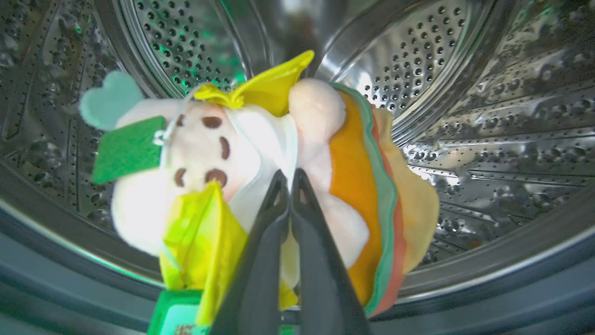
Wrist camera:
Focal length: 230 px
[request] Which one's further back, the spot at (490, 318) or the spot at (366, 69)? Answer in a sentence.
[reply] It would be the spot at (366, 69).
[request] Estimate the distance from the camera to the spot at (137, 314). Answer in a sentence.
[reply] It's 12.1 centimetres away.
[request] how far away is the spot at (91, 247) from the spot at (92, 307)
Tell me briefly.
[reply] approx 3.2 centimetres
